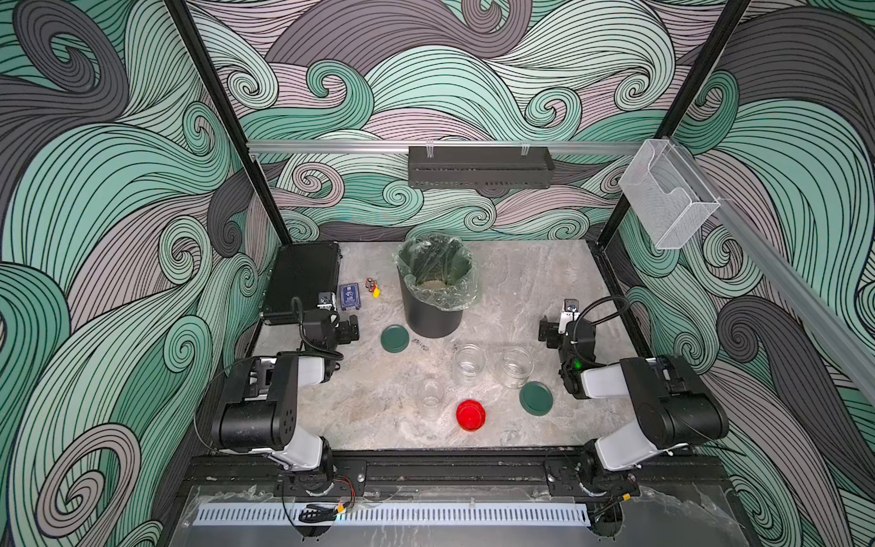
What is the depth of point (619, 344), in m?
0.968
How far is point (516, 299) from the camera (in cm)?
107.4
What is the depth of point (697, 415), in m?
0.453
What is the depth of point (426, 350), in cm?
96.0
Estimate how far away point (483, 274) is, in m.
1.152
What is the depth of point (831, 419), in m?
0.566
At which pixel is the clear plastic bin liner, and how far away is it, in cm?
(440, 271), 100.9 cm
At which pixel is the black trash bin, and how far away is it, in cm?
(424, 318), 96.0 cm
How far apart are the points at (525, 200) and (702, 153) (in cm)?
47.5
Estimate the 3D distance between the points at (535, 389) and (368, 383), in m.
0.445
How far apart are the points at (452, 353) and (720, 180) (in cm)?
78.0
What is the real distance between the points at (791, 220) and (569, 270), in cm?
57.3
